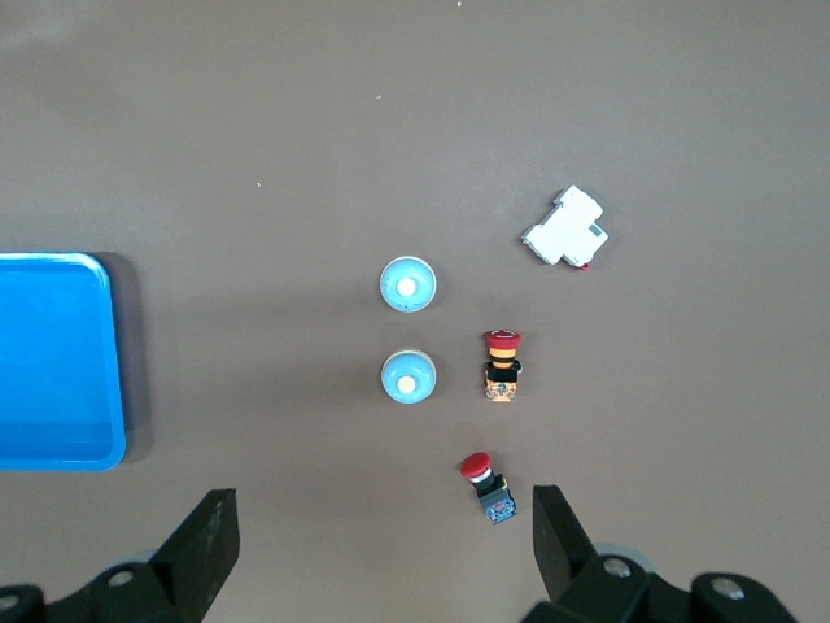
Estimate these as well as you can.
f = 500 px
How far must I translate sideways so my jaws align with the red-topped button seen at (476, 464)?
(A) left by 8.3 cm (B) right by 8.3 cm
B
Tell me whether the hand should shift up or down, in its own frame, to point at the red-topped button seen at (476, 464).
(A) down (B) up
A
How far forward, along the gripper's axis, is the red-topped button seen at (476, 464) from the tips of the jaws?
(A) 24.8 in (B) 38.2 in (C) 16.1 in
C
